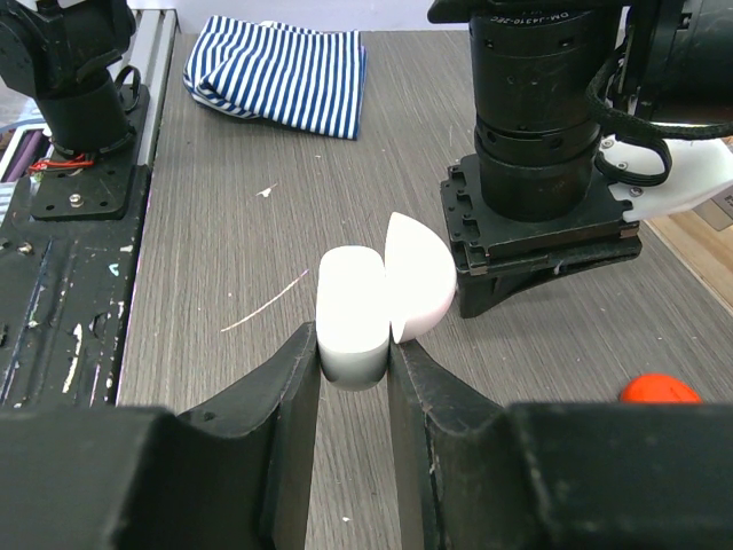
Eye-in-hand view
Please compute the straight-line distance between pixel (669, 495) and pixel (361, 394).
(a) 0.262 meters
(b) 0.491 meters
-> a
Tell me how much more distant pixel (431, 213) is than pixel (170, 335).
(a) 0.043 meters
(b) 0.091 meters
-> b
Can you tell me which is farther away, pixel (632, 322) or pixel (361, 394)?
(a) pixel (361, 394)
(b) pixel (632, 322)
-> b
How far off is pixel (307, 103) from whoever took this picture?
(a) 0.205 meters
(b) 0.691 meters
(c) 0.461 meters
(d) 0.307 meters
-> c
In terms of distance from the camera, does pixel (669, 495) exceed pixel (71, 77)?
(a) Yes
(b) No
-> b
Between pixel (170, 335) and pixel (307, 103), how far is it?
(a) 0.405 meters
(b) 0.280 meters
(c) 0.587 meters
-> b
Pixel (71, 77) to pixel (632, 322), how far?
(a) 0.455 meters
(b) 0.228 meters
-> a
